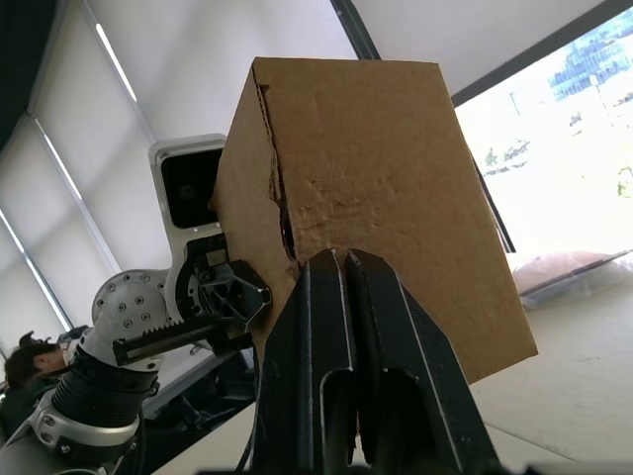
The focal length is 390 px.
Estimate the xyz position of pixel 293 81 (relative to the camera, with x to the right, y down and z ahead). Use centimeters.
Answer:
(-0.7, -4.4, 11.1)

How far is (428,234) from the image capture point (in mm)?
114

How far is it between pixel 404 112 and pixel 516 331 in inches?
2.97

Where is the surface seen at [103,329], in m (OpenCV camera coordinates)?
(-0.131, 0.058, 0.235)

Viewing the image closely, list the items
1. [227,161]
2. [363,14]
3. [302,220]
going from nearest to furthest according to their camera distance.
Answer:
[302,220] → [227,161] → [363,14]

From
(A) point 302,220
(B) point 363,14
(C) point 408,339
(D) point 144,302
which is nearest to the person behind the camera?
(C) point 408,339

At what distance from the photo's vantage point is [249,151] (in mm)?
120

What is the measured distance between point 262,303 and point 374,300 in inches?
2.49

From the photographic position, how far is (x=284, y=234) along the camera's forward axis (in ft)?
0.360

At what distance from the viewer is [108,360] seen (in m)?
0.248

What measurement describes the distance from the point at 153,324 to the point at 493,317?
0.201 metres

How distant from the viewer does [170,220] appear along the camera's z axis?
193 mm

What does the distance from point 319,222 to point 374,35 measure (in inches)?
35.95

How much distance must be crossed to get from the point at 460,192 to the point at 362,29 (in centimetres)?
90.3

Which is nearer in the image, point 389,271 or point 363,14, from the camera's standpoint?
point 389,271

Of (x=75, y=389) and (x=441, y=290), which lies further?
(x=75, y=389)

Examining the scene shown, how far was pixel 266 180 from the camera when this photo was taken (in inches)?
4.42

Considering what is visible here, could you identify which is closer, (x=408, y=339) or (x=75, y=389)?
(x=408, y=339)

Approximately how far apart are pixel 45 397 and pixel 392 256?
29.3cm

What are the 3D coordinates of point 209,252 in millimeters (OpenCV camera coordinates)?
(-53, 9, 189)

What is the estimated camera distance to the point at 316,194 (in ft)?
0.354

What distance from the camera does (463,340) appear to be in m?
0.111

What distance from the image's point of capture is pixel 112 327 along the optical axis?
0.234 metres
